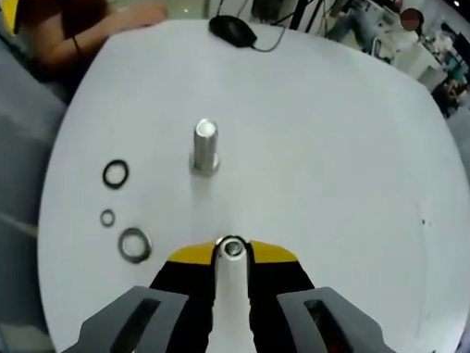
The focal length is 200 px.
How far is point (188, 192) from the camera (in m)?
0.195
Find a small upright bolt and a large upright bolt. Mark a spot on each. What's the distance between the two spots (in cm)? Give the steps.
Small upright bolt: pixel (230, 248), depth ≈ 12.6 cm
Large upright bolt: pixel (205, 145), depth ≈ 16.0 cm
Difference across the image ≈ 7.5 cm
Depth difference = 16.0 − 12.6 = 3.4 cm
Straight-line distance = √(difference across the image² + depth difference²) = √(7.5² + 3.4²) = 8.2 cm
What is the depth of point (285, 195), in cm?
20.4
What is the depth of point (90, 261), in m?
0.146
